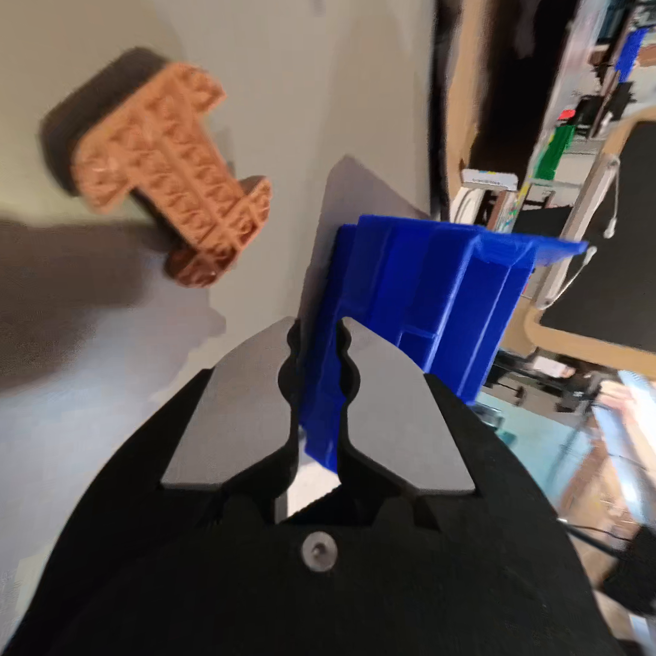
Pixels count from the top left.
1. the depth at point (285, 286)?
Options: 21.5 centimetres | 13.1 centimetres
21.5 centimetres
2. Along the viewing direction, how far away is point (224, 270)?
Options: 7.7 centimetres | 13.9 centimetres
13.9 centimetres
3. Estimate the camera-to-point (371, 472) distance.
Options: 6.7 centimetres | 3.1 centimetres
6.7 centimetres
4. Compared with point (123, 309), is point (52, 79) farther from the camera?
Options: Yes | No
No
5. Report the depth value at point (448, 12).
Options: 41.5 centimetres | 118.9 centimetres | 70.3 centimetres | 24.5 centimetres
24.5 centimetres
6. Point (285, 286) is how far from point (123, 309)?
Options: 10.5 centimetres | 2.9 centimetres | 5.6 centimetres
10.5 centimetres
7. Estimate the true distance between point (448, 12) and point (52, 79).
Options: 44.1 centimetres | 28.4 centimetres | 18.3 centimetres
28.4 centimetres
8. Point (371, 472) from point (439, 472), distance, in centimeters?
1.5 centimetres
